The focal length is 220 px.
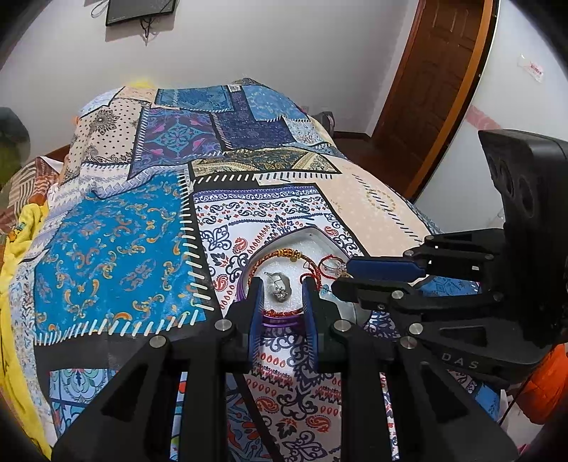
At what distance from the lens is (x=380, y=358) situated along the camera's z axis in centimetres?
6.3

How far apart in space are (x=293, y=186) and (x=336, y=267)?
147 millimetres

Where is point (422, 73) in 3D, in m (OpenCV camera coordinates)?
(1.158, -1.310, 1.206)

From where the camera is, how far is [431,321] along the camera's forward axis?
86 mm

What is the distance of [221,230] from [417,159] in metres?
1.831

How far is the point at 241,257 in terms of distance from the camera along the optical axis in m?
0.193

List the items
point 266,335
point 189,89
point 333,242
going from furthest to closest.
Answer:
point 189,89
point 333,242
point 266,335

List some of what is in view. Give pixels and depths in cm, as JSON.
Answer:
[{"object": "silver earring", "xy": [279, 289], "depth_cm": 15.5}]

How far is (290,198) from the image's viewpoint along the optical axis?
10.67 inches

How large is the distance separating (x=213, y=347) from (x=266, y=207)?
0.198m

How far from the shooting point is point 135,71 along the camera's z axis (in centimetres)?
77.7

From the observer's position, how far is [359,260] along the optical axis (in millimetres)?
153

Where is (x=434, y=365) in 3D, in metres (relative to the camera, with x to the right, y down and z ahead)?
(0.050, 0.046, 0.049)

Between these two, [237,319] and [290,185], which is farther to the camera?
[290,185]

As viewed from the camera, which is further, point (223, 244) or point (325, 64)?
point (325, 64)

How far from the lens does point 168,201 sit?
24.5 cm

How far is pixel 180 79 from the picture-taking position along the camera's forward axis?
3.192 ft

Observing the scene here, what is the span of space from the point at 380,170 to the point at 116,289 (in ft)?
6.550
